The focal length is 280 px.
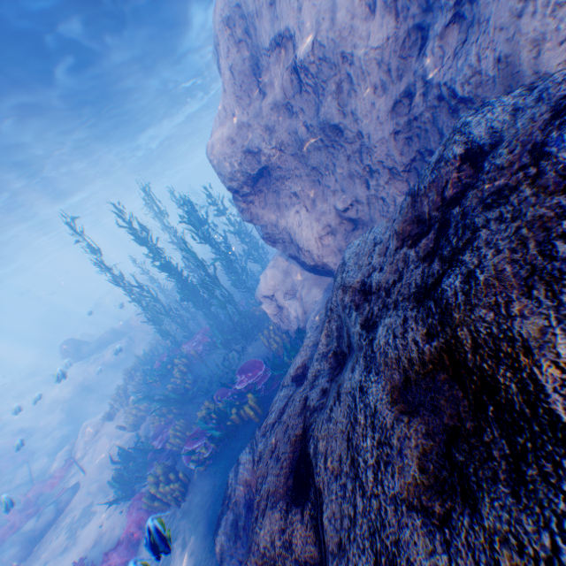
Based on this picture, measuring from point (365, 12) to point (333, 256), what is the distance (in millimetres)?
4848

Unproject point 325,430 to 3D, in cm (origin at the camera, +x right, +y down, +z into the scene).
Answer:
(36, 124, 238)

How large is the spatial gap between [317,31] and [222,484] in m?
10.1

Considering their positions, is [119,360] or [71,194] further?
[71,194]

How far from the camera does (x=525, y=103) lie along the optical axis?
219cm

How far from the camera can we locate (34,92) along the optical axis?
10883 millimetres

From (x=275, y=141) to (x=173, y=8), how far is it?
9.62 meters

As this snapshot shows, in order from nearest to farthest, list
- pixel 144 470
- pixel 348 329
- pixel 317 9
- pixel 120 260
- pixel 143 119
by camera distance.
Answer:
pixel 348 329
pixel 317 9
pixel 144 470
pixel 143 119
pixel 120 260

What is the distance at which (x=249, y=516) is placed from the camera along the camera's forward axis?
4.91m

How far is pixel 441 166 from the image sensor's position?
2605mm

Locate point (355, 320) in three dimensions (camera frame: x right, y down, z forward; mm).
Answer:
(688, 359, 2701)

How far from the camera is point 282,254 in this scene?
9469 millimetres

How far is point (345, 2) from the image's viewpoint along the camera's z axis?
541 cm

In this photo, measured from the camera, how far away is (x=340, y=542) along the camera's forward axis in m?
1.71

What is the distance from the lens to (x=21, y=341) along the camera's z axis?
54312 millimetres

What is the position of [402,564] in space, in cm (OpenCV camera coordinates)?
(55, 130, 131)

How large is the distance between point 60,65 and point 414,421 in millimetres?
15400

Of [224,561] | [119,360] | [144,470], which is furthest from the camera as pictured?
[119,360]

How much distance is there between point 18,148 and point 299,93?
49.0 ft

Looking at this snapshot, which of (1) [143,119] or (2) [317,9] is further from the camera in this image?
(1) [143,119]

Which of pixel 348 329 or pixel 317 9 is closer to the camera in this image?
pixel 348 329

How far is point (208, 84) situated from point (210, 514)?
26167 millimetres

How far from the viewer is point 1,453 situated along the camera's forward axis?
62.4 feet
